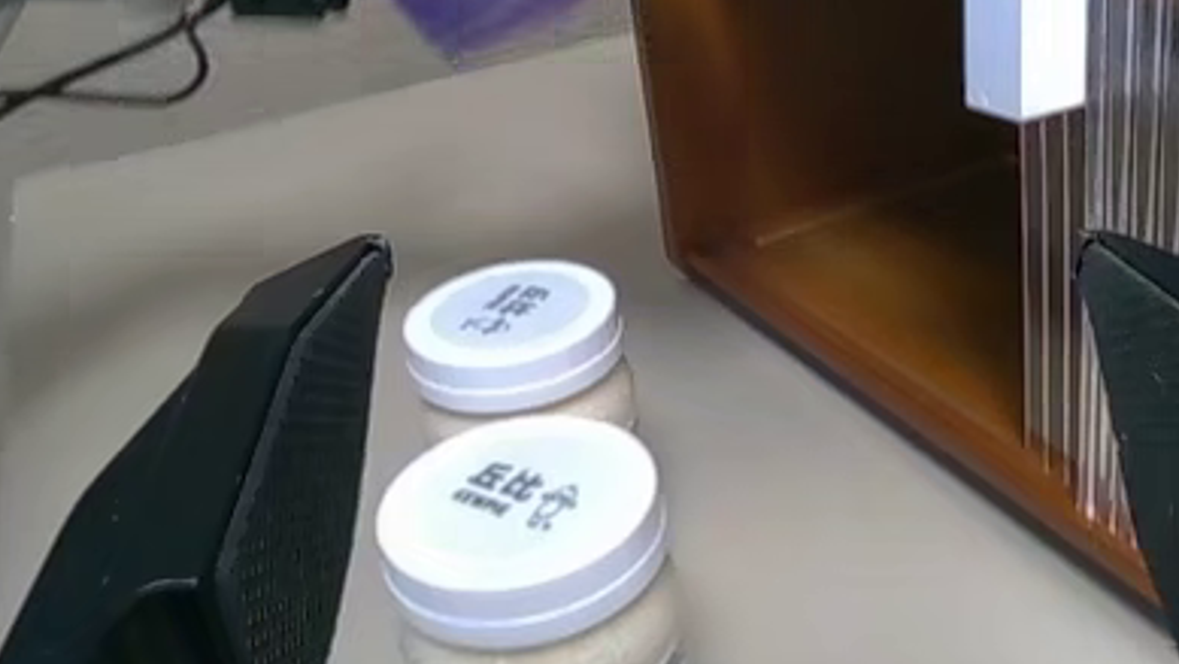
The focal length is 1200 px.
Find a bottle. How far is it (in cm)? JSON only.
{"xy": [525, 571], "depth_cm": 21.2}
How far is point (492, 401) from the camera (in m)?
0.285
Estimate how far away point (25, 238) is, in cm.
63.0
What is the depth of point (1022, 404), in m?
0.350
